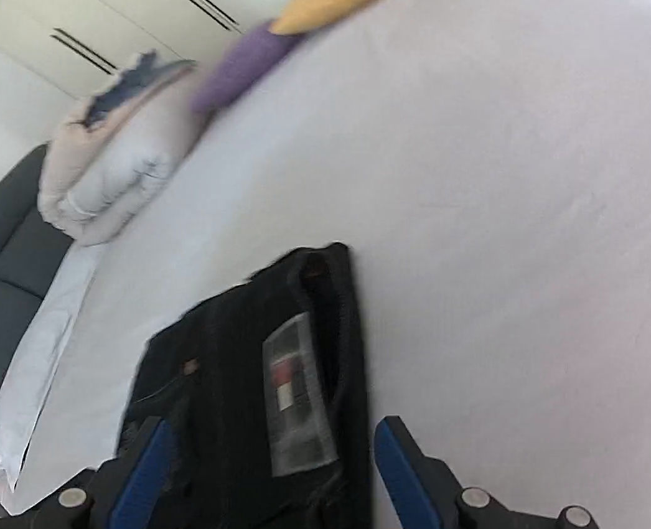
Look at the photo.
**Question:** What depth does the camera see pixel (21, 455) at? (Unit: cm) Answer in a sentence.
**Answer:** Measured from the camera, pixel (21, 455) is 74.7 centimetres away.

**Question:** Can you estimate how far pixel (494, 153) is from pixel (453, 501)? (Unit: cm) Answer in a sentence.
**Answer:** The distance separating pixel (453, 501) and pixel (494, 153) is roughly 18.7 centimetres.

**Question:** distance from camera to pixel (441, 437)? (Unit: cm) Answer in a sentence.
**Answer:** Pixel (441, 437) has a depth from the camera of 13.1 centimetres.

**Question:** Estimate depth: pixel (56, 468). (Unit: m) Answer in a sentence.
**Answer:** Looking through the camera, pixel (56, 468) is about 0.491 metres away.

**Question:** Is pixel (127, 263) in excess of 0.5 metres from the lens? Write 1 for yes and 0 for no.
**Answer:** 1

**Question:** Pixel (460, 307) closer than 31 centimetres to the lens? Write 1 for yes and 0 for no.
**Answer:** 1

